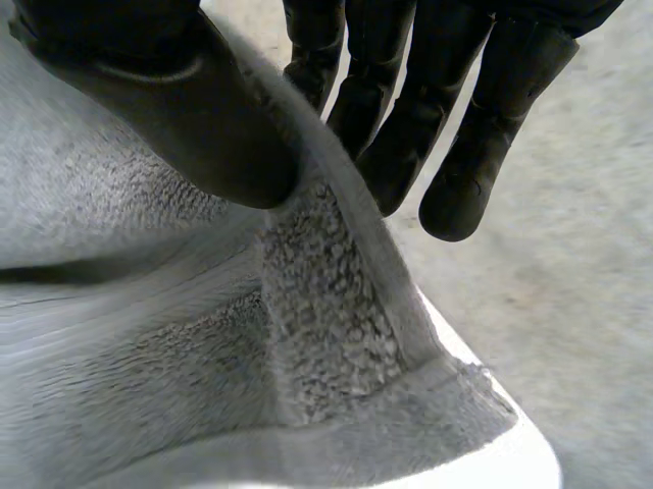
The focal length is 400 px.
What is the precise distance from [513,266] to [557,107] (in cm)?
23.5

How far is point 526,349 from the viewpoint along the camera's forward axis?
0.64 metres

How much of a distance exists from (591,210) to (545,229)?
0.205 feet

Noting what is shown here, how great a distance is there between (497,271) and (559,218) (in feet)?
0.39

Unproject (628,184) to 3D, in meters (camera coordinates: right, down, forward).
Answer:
(0.399, -0.074, 0.520)

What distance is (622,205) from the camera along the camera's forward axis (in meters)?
0.53

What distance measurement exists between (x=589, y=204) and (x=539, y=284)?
0.445ft

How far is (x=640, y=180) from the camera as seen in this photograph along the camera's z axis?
20.19 inches

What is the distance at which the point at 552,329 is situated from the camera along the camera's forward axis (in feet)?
1.99

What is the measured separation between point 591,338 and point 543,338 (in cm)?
6.3

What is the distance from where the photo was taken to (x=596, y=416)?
59.9cm

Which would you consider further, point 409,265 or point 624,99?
point 409,265

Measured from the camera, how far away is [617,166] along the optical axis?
522 mm

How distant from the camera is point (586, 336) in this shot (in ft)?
1.92

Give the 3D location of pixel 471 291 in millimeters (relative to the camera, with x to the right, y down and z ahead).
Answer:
(246, 84, 662)

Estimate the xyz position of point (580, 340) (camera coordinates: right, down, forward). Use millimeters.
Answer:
(381, 148, 590)

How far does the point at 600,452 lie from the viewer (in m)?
0.61

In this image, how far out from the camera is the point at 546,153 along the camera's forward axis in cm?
56.3

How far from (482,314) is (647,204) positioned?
0.896ft
